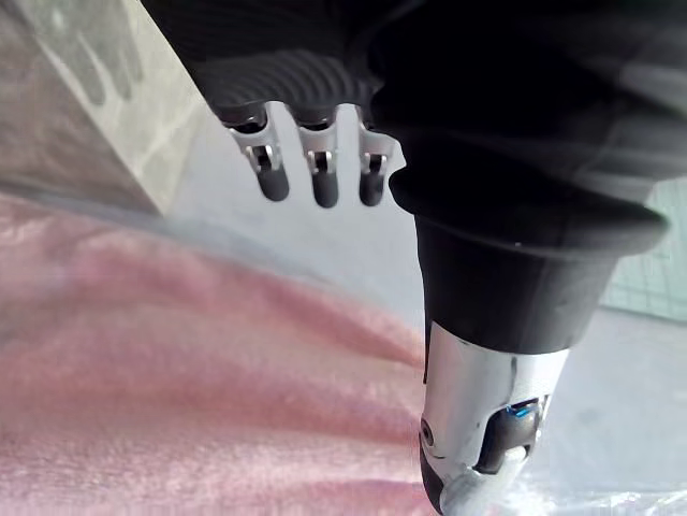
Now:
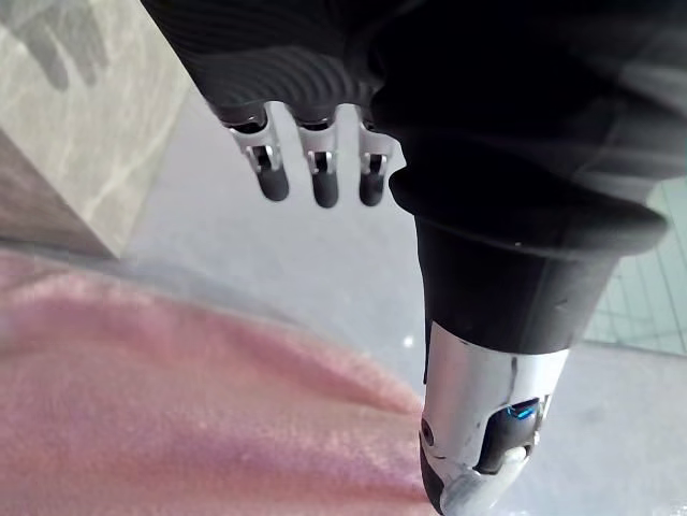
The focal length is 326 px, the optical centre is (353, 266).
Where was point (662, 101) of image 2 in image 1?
on the gripper
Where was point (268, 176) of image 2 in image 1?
on the gripper
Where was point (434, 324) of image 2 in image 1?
on the gripper
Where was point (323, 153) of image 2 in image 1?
on the gripper
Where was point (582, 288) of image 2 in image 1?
on the gripper
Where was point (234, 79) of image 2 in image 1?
on the gripper
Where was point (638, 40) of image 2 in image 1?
on the gripper
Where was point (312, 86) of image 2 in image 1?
on the gripper
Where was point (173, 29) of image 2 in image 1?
on the gripper
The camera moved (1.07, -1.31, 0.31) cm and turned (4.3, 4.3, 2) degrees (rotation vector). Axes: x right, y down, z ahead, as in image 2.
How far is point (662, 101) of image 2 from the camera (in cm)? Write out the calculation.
Same point in image 1: it moves with the camera, so can't triangulate
Estimated depth: about 4.1 cm
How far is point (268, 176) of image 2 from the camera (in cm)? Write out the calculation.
Same point in image 1: it moves with the camera, so can't triangulate
Estimated depth: about 20.1 cm
